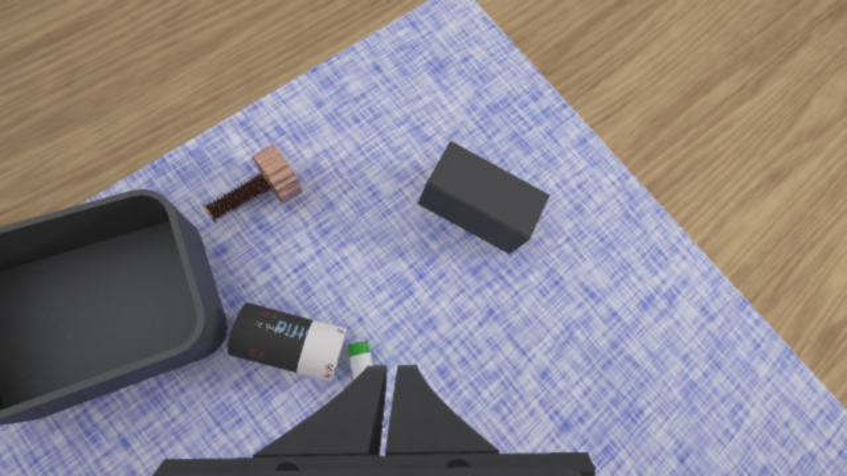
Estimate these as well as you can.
### I want to touch the bolt at <266, 180>. How should I move, in my own frame? Tell me briefly.
That's 70 mm to the left, 51 mm up and 104 mm forward.

### I want to touch the block at <483, 198>. How should I move, in my own frame? Tell me briefly.
That's 41 mm to the right, 42 mm up and 102 mm forward.

### I want to touch the surface at <102, 274>. How should I move, in my own frame? Tell me briefly.
That's 148 mm to the left, 7 mm up and 85 mm forward.

